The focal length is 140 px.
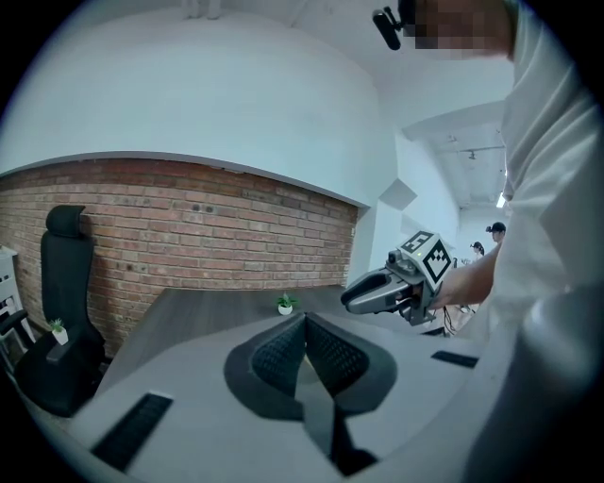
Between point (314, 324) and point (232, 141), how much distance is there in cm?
80.0

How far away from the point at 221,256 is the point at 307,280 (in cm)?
59.4

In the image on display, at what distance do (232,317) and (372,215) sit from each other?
3.624ft

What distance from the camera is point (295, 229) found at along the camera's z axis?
0.921 metres

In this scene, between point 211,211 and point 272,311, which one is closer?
point 272,311

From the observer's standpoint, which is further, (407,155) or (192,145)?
(407,155)

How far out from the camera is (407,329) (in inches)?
21.07

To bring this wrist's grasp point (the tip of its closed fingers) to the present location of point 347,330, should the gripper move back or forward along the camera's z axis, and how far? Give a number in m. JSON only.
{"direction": "back", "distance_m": 0.035}

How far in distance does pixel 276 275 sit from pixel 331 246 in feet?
1.547

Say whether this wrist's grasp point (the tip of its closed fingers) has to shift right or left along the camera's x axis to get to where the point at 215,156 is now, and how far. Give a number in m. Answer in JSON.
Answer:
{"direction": "left", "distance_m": 0.406}

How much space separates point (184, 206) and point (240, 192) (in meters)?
0.312

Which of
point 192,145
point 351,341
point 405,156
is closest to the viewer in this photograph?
point 351,341

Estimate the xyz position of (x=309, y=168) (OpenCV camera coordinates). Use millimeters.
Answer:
(43, -430, 762)

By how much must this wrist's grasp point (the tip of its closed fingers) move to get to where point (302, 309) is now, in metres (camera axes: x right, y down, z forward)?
(-0.004, 0.290, 0.575)

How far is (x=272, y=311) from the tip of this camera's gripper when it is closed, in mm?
604

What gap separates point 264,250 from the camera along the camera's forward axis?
841mm

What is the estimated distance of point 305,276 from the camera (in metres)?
0.992

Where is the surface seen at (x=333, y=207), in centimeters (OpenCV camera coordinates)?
(24.1, -27.0, 103.9)

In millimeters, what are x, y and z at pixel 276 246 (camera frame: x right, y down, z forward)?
(-153, 25, 874)

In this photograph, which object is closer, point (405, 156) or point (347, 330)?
point (347, 330)

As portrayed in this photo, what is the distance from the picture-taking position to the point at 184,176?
58.8 centimetres

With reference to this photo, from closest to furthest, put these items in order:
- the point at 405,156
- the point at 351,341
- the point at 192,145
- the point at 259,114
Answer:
the point at 351,341 < the point at 192,145 < the point at 259,114 < the point at 405,156

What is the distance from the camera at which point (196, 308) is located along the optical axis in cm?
51.4

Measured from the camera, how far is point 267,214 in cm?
82.6

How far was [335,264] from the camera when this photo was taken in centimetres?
111.0

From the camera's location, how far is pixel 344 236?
112.3 centimetres

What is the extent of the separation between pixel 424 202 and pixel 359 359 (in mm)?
2261
